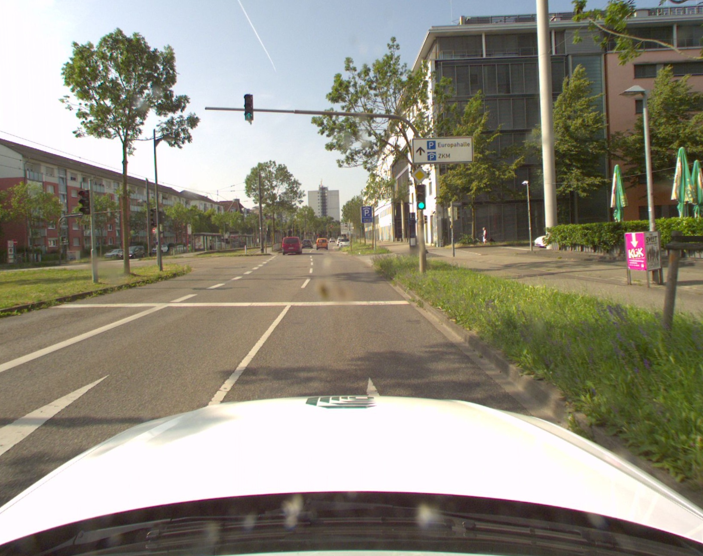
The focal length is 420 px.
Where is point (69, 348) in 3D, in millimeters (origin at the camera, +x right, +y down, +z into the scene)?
(-4141, 1004, 6067)

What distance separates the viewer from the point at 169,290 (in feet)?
42.9

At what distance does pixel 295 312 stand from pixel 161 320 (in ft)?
8.67

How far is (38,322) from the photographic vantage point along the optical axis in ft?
26.3

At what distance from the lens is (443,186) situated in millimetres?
35651

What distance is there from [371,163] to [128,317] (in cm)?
1033

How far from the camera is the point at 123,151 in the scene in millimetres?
16117

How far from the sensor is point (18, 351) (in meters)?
5.89

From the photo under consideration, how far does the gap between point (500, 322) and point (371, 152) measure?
13.6m

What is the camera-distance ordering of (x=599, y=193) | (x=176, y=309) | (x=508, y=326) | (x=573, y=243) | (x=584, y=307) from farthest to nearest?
1. (x=599, y=193)
2. (x=573, y=243)
3. (x=176, y=309)
4. (x=584, y=307)
5. (x=508, y=326)

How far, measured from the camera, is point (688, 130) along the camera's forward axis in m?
33.2

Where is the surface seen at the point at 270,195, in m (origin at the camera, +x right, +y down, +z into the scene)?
(-10.03, -10.02, 50.11)

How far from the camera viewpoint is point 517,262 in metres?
18.4

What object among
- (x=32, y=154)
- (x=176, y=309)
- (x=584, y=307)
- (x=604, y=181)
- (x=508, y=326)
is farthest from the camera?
(x=32, y=154)

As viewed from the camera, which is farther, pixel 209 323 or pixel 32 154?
pixel 32 154

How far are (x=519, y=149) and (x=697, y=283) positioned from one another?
29508mm

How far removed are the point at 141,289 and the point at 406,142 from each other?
10056mm

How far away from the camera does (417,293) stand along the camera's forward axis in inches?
395

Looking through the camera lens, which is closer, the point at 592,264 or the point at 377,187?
the point at 592,264

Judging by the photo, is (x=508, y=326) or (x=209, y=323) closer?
(x=508, y=326)

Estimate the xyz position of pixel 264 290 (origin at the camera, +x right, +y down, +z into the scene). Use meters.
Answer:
(-2.67, 0.35, 12.75)

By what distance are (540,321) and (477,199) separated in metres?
38.1

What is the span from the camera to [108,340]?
6565 mm
